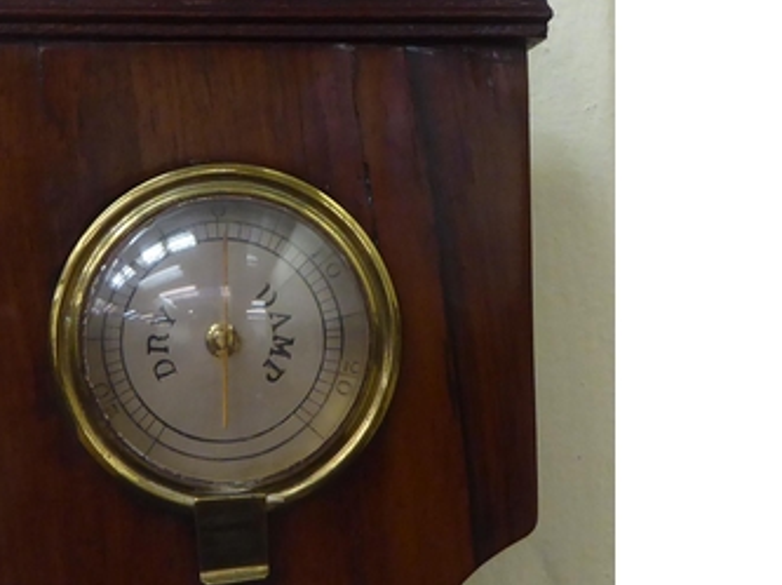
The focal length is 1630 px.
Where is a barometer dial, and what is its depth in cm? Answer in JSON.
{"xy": [226, 334], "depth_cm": 29.0}
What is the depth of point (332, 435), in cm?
29.3
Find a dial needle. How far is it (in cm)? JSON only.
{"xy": [226, 330], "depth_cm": 29.0}
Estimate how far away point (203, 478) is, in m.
0.291
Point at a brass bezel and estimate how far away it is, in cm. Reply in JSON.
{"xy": [228, 186], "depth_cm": 29.1}
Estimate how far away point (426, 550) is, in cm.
29.7
